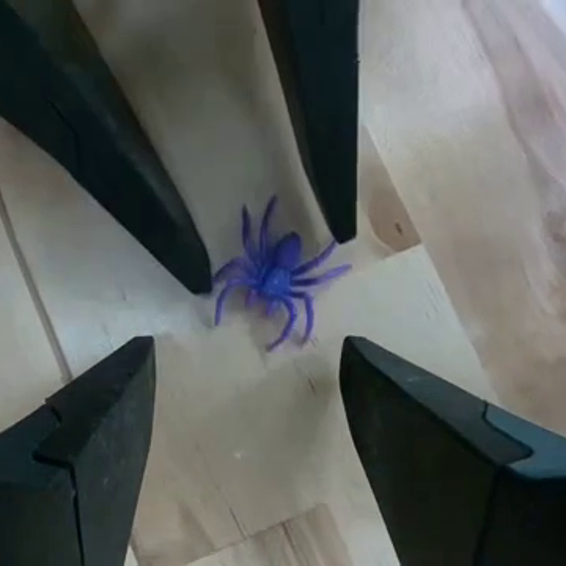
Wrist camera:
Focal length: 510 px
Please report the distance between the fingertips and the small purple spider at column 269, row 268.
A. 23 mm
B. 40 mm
A
